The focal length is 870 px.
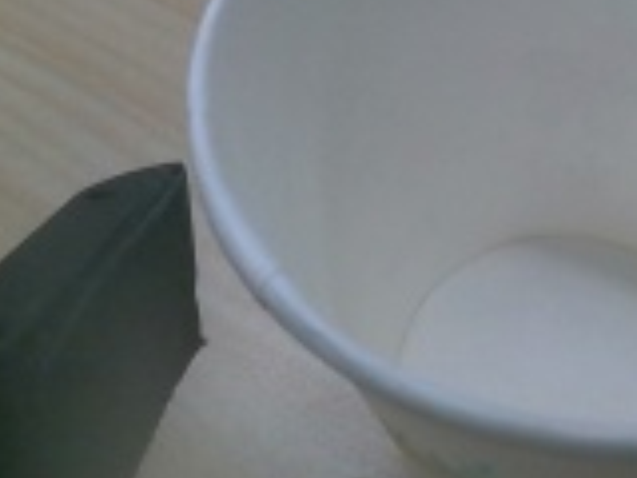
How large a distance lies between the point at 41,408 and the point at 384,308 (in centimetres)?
5.7

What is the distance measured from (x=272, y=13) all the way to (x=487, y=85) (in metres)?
0.032

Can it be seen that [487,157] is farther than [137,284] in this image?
Yes

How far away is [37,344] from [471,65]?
54 millimetres

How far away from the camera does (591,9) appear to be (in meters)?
0.092

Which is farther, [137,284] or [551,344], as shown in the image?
[551,344]

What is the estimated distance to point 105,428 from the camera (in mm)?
78

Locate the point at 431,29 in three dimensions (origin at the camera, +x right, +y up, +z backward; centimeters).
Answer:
(1.2, 2.3, -9.3)

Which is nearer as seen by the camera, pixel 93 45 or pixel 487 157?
pixel 487 157

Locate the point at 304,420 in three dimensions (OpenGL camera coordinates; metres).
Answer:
(-0.002, -0.029, -0.145)

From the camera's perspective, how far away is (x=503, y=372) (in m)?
0.125

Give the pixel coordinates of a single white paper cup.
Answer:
[623, 181]

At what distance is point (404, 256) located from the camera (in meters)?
0.118

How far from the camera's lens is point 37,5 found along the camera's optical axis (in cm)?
21.5

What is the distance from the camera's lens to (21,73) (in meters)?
0.203

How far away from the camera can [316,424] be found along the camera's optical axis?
0.473 feet

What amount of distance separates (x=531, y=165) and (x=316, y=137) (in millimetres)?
39

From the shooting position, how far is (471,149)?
109 millimetres
